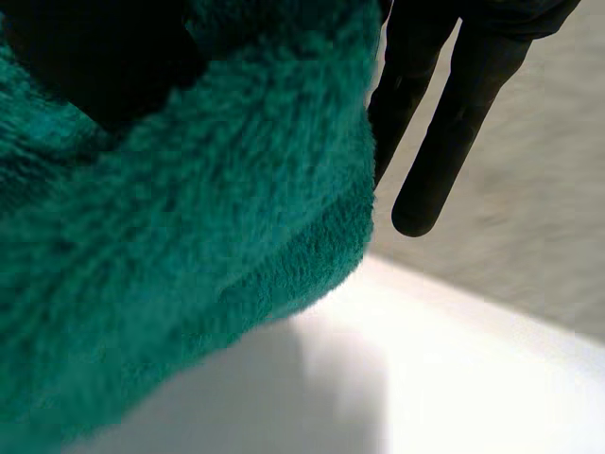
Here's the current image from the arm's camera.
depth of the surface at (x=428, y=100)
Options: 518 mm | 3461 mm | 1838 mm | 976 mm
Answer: 518 mm
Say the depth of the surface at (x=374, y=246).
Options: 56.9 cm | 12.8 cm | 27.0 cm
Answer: 56.9 cm
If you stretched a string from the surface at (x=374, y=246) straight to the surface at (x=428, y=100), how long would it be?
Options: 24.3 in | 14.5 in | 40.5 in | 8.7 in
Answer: 8.7 in
